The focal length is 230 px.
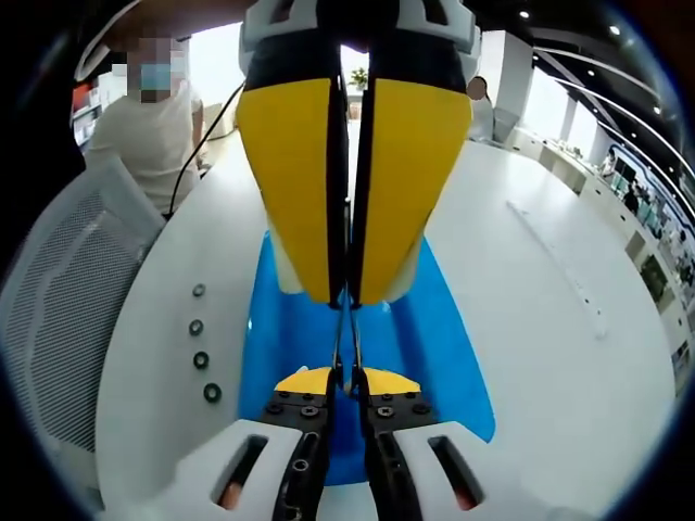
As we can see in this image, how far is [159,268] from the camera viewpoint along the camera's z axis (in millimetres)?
200

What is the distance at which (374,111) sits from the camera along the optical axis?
35 millimetres

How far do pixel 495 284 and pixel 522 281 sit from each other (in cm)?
4.7

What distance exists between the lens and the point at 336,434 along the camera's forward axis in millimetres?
115

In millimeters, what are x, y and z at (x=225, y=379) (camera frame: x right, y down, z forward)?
(-91, 83, 134)

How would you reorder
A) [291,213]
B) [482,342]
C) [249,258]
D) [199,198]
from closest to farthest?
1. [291,213]
2. [482,342]
3. [249,258]
4. [199,198]

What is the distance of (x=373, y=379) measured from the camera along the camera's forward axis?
0.301 ft

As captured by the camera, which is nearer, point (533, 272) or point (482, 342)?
point (482, 342)

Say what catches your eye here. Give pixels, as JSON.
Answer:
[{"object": "tweezers", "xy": [356, 339]}]

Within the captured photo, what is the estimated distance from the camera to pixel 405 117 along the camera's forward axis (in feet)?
0.116

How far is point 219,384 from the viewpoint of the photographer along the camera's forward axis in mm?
130

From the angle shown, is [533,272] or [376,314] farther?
[533,272]

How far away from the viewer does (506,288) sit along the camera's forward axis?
205mm

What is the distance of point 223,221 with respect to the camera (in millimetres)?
260

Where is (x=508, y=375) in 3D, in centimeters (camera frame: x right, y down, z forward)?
(13.1, 9.1, 14.1)

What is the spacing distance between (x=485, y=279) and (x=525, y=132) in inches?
132.72

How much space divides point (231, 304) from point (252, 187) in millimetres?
219

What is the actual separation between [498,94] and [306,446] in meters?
4.425
